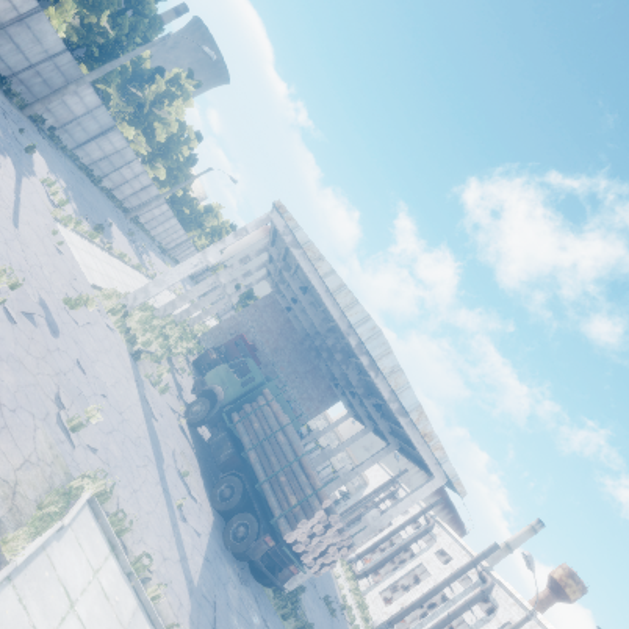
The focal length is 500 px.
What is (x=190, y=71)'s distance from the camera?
39214 mm

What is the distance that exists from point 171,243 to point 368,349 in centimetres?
4992

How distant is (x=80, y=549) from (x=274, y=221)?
15646 mm

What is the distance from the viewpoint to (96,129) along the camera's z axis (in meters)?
30.8

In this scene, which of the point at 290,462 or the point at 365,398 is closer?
the point at 290,462

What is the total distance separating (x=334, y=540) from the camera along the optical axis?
17.5 metres

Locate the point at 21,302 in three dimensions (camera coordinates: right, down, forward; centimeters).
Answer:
(-684, -30, 1115)

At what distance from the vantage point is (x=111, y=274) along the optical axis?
76.2 ft

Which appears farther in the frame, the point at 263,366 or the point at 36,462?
the point at 263,366

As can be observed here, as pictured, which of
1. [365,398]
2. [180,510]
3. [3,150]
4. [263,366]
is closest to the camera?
[180,510]

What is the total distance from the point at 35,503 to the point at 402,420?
636 inches

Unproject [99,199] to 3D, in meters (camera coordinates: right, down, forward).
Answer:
(-15.23, -8.19, 33.47)

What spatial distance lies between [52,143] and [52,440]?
24645 mm

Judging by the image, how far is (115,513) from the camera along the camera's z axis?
9.80 meters

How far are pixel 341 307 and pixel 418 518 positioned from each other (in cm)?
4637

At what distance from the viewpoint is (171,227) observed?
59070mm

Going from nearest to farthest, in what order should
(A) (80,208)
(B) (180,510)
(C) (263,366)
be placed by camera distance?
(B) (180,510), (A) (80,208), (C) (263,366)

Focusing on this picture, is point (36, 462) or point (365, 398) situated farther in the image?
point (365, 398)

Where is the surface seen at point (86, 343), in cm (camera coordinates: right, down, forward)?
(-667, 79, 1427)

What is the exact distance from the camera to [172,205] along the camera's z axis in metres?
68.4

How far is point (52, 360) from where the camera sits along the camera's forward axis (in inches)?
444

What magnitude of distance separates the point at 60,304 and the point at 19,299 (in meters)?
2.69

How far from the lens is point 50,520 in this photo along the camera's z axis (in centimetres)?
732
